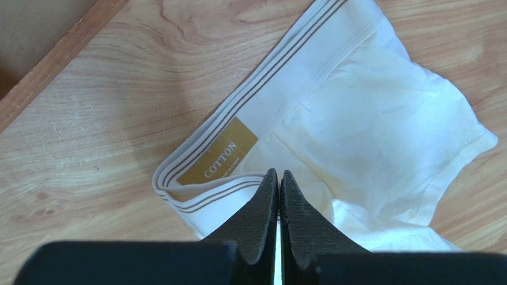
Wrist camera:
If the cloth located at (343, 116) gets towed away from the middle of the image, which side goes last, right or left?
left
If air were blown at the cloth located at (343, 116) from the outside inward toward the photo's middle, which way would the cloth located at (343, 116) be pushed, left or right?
left
